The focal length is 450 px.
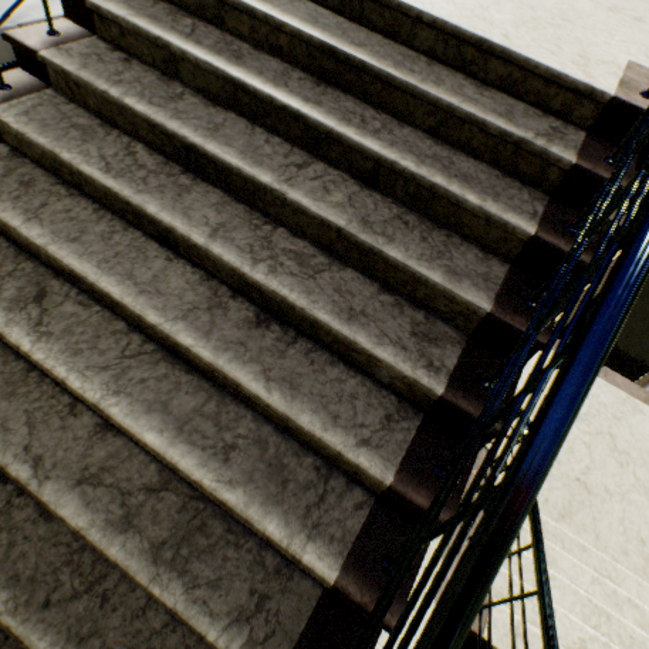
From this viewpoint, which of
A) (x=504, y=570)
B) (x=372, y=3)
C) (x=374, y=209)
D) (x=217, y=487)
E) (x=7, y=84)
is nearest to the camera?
(x=217, y=487)

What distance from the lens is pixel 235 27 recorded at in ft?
6.74

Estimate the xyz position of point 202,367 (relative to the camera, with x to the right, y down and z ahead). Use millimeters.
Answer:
(-463, 153, 1817)

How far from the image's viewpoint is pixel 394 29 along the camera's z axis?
1929 mm

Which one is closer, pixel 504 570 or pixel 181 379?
pixel 181 379

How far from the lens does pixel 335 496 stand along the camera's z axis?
5.49 ft

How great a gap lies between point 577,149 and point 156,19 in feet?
6.44

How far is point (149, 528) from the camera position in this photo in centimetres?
170

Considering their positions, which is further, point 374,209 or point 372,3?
point 372,3

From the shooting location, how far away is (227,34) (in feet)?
6.79

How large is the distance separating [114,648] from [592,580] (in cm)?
361

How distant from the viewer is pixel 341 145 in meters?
1.82

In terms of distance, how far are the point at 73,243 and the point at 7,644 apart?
1.42 metres

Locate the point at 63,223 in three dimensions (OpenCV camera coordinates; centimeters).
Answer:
(-108, -43, 193)

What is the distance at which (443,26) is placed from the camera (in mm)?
1782

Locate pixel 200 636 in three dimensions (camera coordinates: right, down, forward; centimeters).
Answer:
(-38, 96, 157)

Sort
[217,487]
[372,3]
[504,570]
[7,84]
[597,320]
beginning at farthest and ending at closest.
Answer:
1. [504,570]
2. [7,84]
3. [372,3]
4. [217,487]
5. [597,320]

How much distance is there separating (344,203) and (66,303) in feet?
3.94

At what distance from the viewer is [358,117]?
6.07 ft

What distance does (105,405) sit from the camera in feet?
5.67

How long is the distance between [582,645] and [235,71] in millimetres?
4011

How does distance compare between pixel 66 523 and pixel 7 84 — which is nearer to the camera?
pixel 66 523

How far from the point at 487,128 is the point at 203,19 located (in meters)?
1.49
